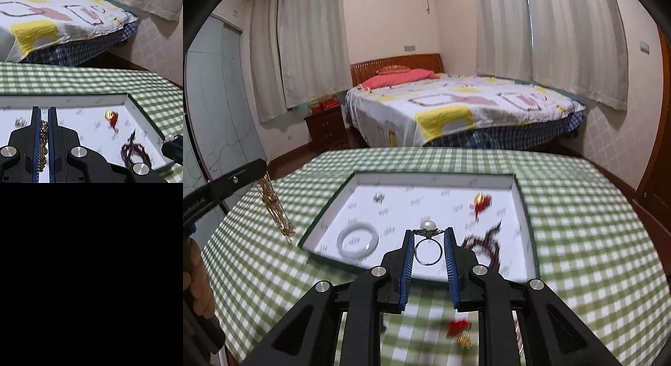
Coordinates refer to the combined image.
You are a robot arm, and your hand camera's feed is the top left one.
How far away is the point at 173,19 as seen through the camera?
154.0cm

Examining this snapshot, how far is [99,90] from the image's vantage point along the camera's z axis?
0.543m

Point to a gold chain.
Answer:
[44, 146]

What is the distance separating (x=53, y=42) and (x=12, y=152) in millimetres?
672

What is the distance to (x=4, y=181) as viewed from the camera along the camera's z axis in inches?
2.40

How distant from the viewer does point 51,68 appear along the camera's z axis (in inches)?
22.53

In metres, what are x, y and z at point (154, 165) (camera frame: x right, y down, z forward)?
(0.124, 0.141, 0.345)

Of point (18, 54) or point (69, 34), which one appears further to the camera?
point (69, 34)

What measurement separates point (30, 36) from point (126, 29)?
1.132 metres

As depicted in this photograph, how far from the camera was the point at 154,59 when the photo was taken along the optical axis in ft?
5.971

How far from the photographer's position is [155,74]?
76.5 centimetres

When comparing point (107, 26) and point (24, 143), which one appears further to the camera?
point (107, 26)

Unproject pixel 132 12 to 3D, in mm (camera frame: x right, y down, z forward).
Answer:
(410, -703, 1710)

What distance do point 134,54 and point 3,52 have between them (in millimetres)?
1522

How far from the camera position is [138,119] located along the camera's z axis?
437mm

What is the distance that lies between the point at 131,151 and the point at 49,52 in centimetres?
49.4

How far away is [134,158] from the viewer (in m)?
0.348

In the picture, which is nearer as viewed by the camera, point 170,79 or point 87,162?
point 87,162
